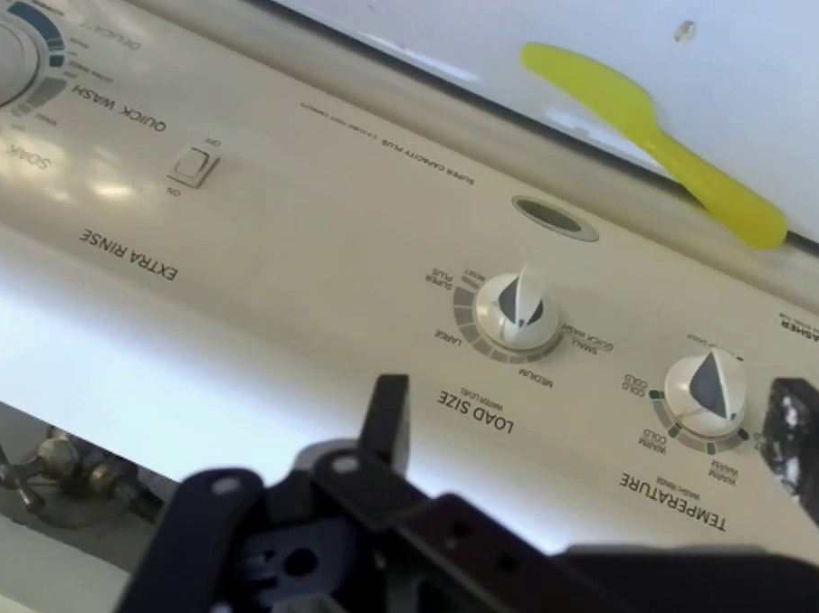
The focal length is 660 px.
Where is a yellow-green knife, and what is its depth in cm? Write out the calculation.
Pixel: (654, 136)
Edge pixels: (543, 44), (785, 238)
Size in pixels = √((785 - 543)² + (238 - 44)²) = 310 px
True size ≈ 16.7 cm
Distance = focal length · true size / size in pixels = 660 · 16.7 / 310 = 35.6 cm
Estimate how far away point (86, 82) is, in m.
0.321
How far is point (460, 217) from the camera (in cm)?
33.1
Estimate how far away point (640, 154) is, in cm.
36.0
